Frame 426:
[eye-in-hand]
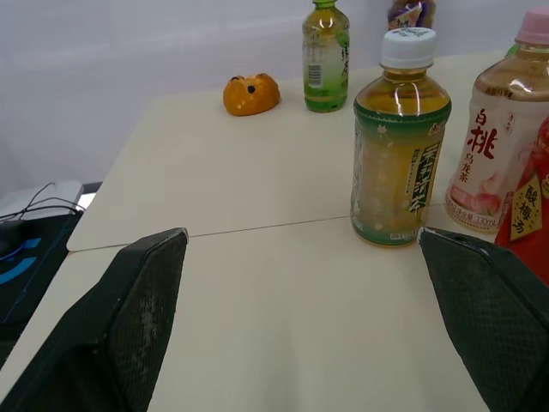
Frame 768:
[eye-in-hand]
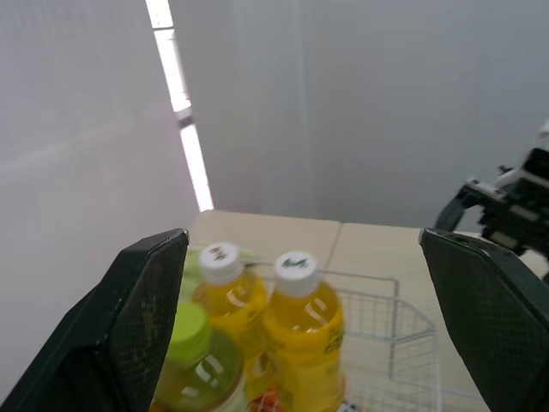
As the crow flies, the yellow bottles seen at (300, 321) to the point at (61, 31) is 662 mm.
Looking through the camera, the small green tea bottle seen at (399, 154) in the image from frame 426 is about 214 mm away.
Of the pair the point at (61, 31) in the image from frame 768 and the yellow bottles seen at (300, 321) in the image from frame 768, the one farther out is the point at (61, 31) in the image from frame 768.
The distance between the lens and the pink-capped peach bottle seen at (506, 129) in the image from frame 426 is 221 mm.
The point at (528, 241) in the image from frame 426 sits 196 mm from the camera.
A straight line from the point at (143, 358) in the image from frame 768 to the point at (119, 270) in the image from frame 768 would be 18 mm long.
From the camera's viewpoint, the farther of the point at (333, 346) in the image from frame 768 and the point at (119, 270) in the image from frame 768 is the point at (333, 346) in the image from frame 768.
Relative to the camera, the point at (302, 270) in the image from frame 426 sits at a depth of 265 mm.
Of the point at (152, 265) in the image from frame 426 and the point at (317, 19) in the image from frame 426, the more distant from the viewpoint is the point at (317, 19) in the image from frame 426.
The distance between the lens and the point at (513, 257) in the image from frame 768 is 72 mm.
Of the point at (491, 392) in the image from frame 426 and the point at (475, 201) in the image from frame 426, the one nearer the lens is the point at (491, 392) in the image from frame 426.
